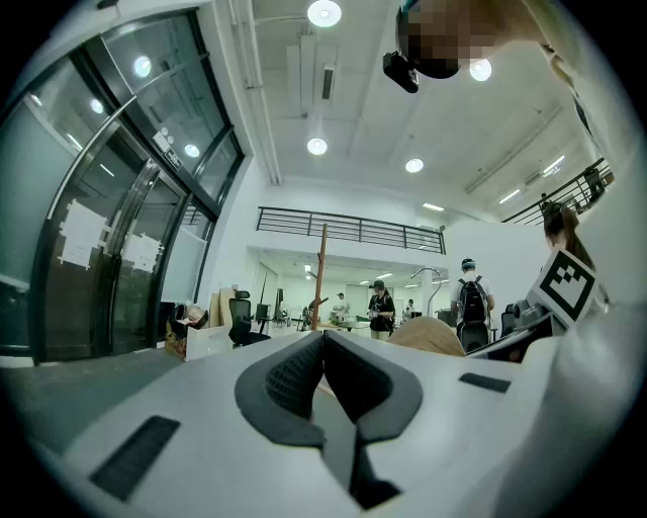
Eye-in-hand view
For this image, is the camera closer to the point at (368, 192) or not, when compared with the point at (212, 236)?
No.
For this image, is the camera closer to the point at (220, 232) or not, when compared with the point at (190, 254)?
No.
Estimate depth: the point at (422, 264).
14.3 ft.
Tell me the distance between the camera and the point at (339, 209).
16.1 ft.
Give me the depth of the point at (364, 234).
15.4 ft.
The point at (368, 192) and the point at (220, 232): distance?
16.1 ft.
Work out how far the point at (339, 209) is from the point at (422, 264).
10.6 ft.
Compute the norm of the vector from the point at (364, 234) to the point at (212, 236).
13.5 ft.
